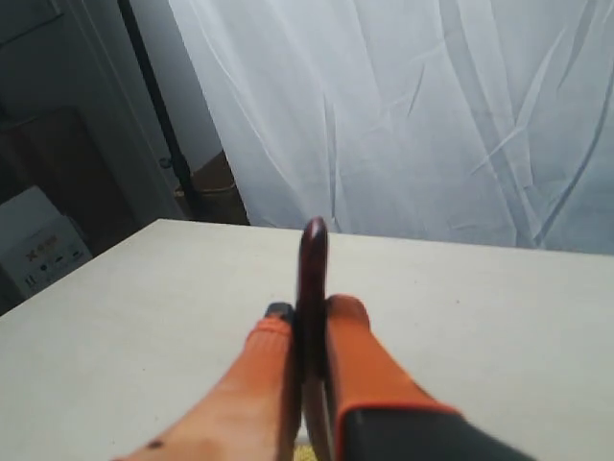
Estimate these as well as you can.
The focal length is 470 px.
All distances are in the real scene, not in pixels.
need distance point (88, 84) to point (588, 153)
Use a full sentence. The distance from point (88, 84) to point (588, 153) is 139.4 centimeters.
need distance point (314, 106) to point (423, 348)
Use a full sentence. The distance from point (314, 106) to point (423, 348) is 39.4 centimeters.
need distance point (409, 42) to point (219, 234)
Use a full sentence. The distance from point (409, 42) to point (219, 234) is 34.4 centimeters.
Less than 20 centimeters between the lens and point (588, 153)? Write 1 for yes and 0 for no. 0
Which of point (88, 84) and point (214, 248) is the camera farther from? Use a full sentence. Between point (88, 84) and point (214, 248), the more distant from the lens is point (88, 84).
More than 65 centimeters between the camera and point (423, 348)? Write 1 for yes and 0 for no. 0
